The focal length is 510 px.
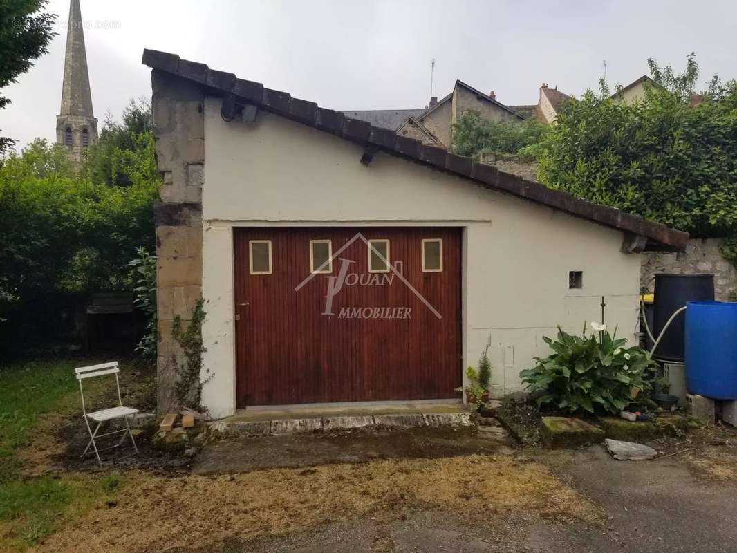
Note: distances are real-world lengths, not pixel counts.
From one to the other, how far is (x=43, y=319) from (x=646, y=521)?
10.1 m

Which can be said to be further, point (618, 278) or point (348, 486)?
point (618, 278)

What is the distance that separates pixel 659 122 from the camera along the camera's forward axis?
28.7 feet

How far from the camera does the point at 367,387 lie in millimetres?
6016

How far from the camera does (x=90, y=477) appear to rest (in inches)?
172

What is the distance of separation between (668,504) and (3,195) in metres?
10.4

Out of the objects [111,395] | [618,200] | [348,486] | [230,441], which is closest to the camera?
[348,486]

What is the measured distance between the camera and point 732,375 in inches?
207

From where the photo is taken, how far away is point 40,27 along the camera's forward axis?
812cm

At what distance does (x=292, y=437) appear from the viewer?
522 centimetres

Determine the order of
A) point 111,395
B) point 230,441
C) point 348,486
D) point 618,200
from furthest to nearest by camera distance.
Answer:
point 618,200, point 111,395, point 230,441, point 348,486

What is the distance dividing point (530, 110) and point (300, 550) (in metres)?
36.6

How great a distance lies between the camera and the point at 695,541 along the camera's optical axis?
10.8 ft

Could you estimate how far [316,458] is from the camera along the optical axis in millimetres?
4688

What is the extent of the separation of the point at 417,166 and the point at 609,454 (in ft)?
11.4

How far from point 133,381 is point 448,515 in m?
5.81

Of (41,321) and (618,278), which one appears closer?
(618,278)

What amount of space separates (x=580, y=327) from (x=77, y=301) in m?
8.97

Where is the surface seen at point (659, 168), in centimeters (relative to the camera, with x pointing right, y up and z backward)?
(493, 183, -867)

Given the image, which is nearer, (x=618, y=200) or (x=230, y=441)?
(x=230, y=441)

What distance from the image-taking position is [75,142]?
1686 inches

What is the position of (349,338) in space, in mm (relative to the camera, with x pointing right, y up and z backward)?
(-222, -723, -5984)

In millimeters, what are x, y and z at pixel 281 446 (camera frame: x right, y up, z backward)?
(-845, -1660, -4984)
